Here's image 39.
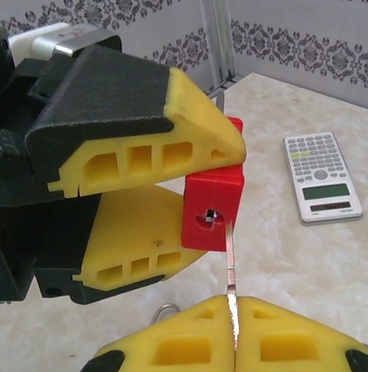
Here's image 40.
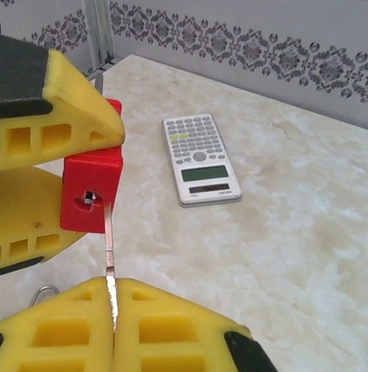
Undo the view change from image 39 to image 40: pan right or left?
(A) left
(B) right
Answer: A
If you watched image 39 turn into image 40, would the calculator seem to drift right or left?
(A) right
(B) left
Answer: B
